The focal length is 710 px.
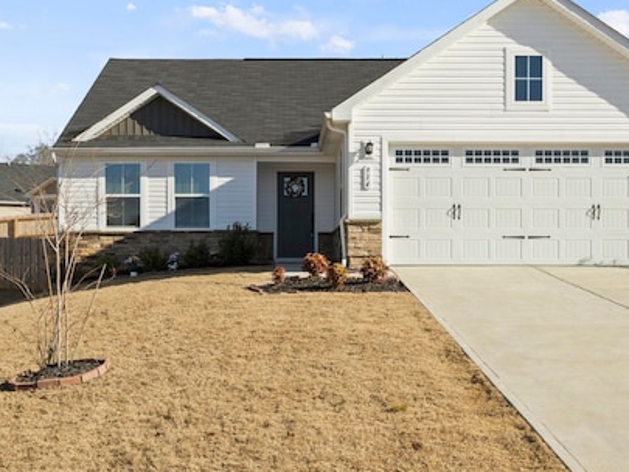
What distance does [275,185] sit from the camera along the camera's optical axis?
18.5 metres

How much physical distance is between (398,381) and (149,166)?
1239 cm

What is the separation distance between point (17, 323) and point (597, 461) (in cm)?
887

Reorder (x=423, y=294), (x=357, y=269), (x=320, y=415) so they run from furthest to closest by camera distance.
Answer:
(x=357, y=269), (x=423, y=294), (x=320, y=415)

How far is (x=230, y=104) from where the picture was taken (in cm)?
1959

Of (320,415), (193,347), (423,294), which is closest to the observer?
(320,415)

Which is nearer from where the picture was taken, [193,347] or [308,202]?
[193,347]

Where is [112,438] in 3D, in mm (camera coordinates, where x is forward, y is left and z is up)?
(5609, 1557, -1567)

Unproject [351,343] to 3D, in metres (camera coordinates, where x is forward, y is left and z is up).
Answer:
(8.07, -0.43, -1.23)

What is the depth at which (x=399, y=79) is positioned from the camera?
14319 mm

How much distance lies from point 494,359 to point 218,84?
15.3 meters

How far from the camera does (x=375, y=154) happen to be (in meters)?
14.2

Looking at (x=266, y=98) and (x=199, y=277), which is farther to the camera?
(x=266, y=98)

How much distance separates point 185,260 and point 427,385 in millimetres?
11463

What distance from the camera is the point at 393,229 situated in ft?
47.6

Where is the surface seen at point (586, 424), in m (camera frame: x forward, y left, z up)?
(5.41, -2.12, -1.47)

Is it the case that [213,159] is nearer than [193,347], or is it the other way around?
[193,347]

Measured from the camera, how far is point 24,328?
10402 mm

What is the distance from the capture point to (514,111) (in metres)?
14.3

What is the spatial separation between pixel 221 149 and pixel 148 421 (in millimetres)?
12163

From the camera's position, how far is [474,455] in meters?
4.88

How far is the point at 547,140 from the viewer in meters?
14.3

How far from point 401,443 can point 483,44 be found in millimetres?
11001
